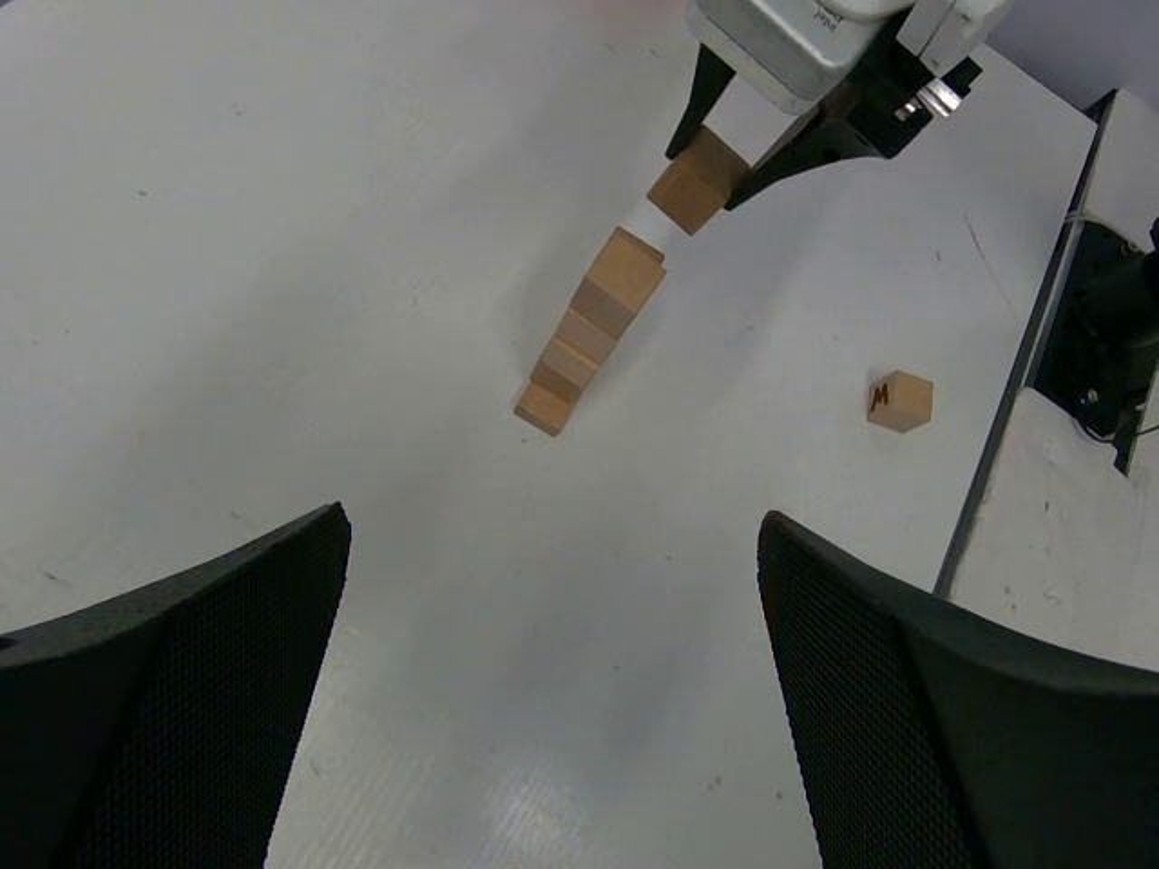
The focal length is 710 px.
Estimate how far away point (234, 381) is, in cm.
39.7
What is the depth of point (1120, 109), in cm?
68.4
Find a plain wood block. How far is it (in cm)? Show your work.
Location: (625, 272)
Opposite edges: (590, 323), (646, 245)
Span in pixels = sqrt((646 - 590)**2 + (323 - 245)**2) = 96 px
Physical span ~ 4.5 cm
Distance = focal length * physical span / span in pixels = 710 * 4.5 / 96 = 33.3 cm
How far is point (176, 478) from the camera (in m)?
0.373
